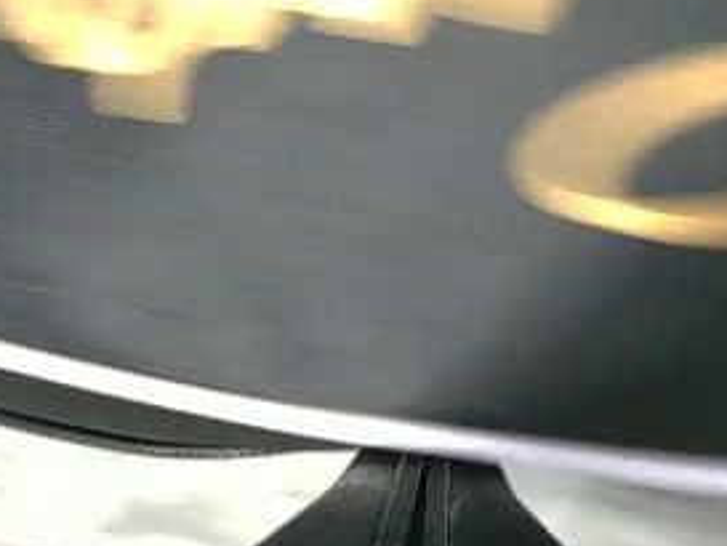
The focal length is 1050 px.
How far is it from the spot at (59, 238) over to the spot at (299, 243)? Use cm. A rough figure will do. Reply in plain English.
The vector from the spot at (59, 238) to the spot at (299, 243) has a length of 4cm.
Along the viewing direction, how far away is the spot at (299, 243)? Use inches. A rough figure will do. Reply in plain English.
The camera sees the spot at (299, 243) at a depth of 5in.
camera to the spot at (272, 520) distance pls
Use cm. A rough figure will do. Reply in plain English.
Measured from the camera, the spot at (272, 520) is 18cm away.
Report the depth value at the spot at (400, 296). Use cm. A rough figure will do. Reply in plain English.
From the lens, the spot at (400, 296) is about 13cm away.
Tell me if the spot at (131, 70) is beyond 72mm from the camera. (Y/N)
Y.
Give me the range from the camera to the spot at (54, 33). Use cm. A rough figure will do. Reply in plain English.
Measured from the camera, the spot at (54, 33) is 14cm away.
